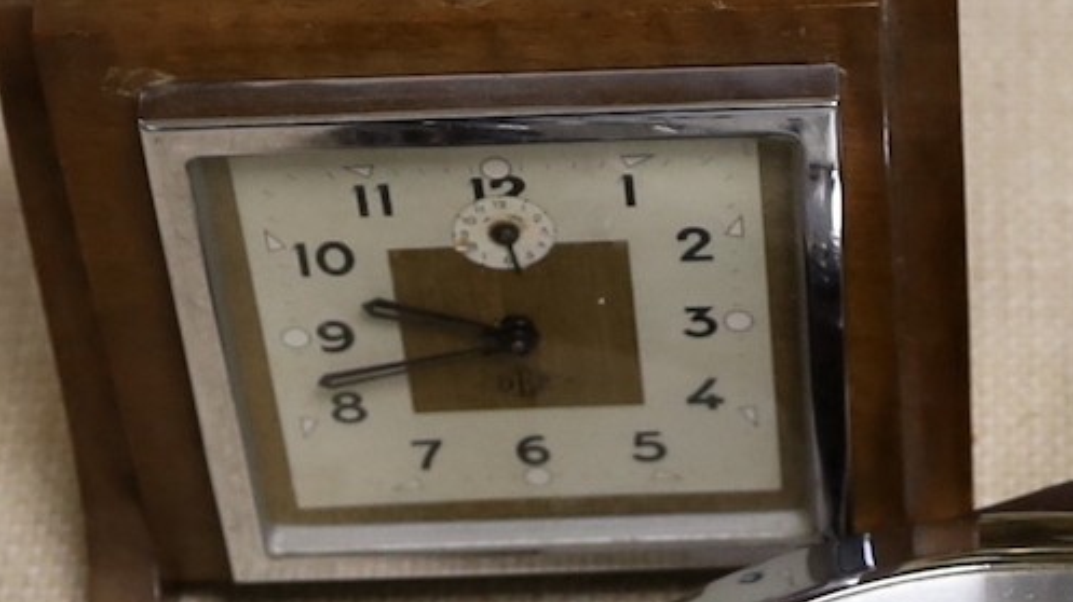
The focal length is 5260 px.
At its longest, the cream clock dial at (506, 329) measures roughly 0.124 m.
